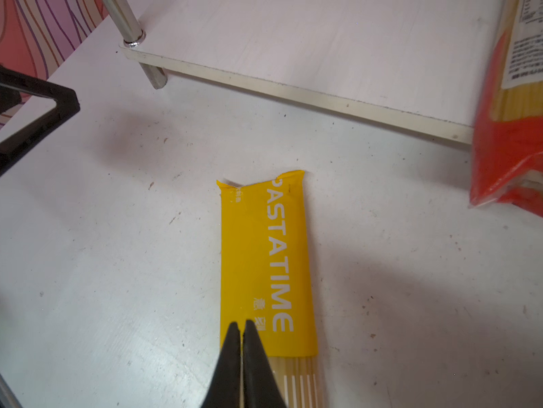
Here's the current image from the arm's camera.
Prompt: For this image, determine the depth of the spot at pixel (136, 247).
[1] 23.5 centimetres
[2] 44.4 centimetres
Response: 1

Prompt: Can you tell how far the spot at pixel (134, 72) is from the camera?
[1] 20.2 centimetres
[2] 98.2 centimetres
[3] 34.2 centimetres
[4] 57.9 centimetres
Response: 3

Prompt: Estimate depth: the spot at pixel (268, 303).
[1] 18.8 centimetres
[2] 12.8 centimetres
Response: 1

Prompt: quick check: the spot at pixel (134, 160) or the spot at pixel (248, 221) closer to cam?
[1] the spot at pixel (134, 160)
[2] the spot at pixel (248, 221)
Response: 2

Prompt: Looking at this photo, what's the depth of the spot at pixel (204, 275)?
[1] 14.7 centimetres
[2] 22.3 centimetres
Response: 2

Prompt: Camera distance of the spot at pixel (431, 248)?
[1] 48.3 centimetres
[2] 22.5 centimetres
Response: 2

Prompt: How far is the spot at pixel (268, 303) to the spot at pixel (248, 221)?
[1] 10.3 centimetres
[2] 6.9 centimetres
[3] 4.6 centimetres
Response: 2

